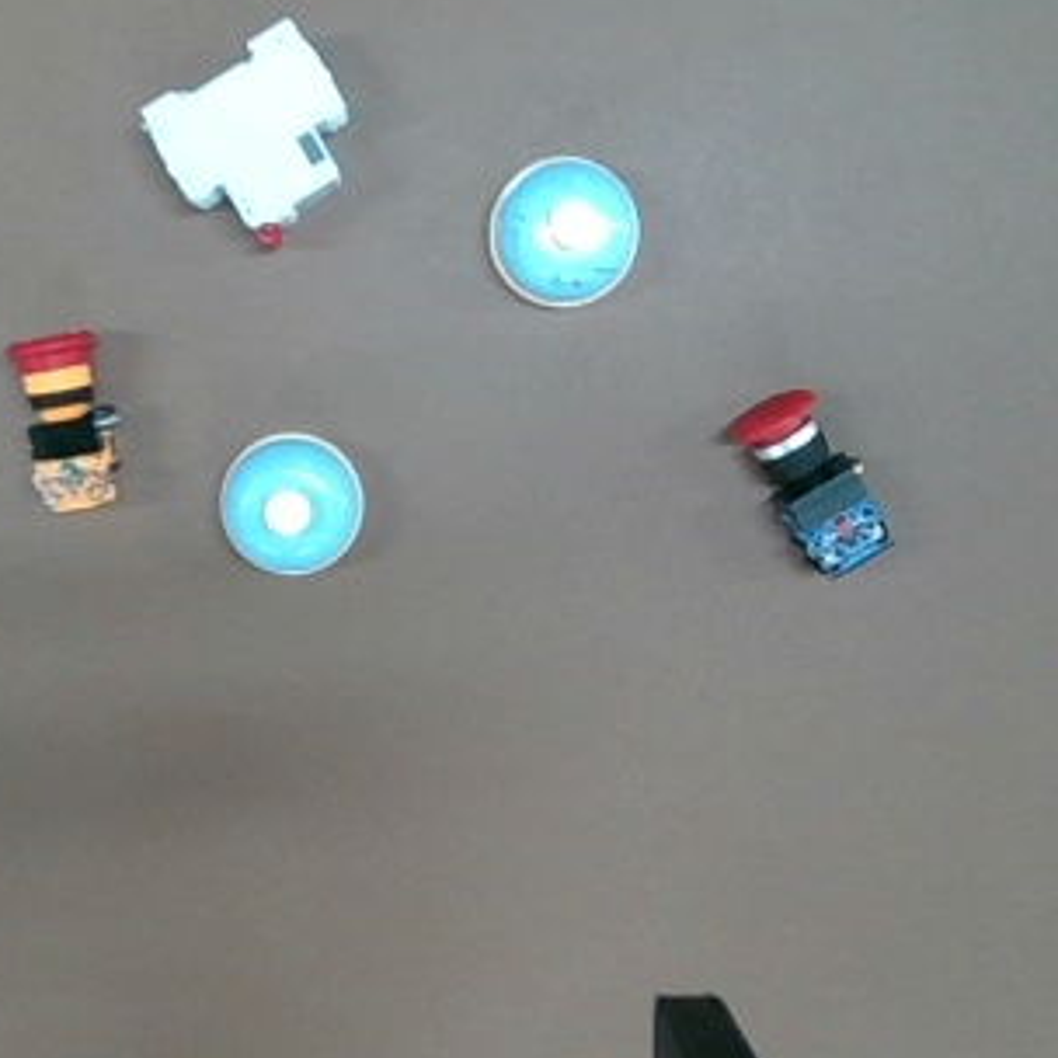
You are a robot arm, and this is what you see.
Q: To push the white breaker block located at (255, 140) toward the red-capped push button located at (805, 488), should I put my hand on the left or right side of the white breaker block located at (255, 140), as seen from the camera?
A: Left
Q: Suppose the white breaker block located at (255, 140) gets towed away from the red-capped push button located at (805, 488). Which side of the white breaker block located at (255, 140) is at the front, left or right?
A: Left
